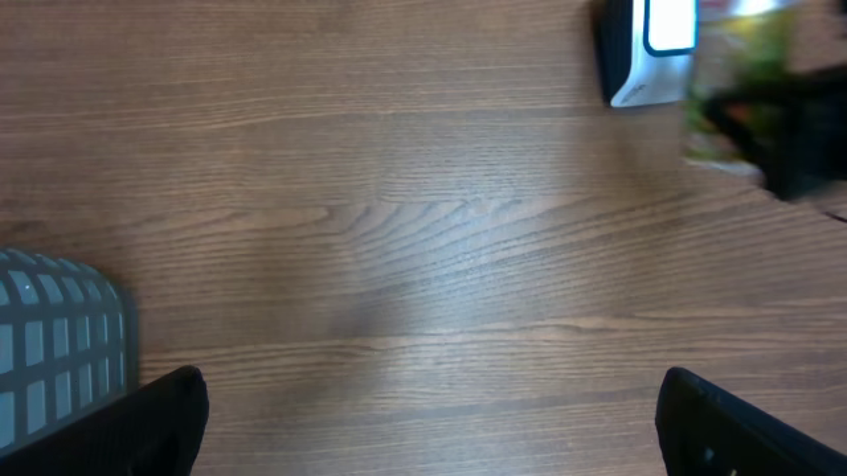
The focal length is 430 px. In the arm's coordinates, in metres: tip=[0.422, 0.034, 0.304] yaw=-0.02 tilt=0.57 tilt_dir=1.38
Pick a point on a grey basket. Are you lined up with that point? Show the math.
Grey basket: at (69, 336)
Spot straight below the gripper: (387, 310)
Error right in the picture ~ -0.212 m
Error up in the picture ~ -0.012 m
Picture right, in the arm's axes = (cos(yaw), sin(yaw)) = (cos(-0.02), sin(-0.02)) = (1.000, -0.020)
Picture up, in the arm's axes = (-sin(yaw), cos(yaw)) = (0.020, 1.000)
Move = error right * picture right + error up * picture up = -0.212 * (1.000, -0.020) + (-0.012) * (0.020, 1.000) = (-0.212, -0.008) m
Target = tip + move = (0.422, 0.034) + (-0.212, -0.008) = (0.210, 0.026) m
Length of the move = sqrt((-0.212)**2 + (-0.008)**2) = 0.212 m
Lined up (within 0.02 m)? 0.212 >= 0.02, so no
